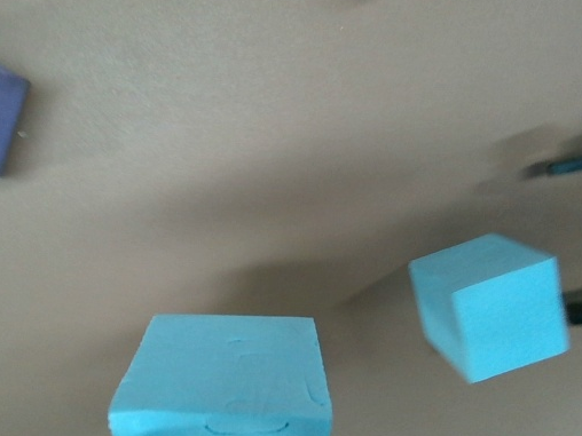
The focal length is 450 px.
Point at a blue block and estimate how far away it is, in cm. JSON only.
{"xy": [487, 292], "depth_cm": 23.7}
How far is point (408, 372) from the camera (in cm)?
32.0
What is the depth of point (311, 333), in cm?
15.9
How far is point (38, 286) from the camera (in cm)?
28.1
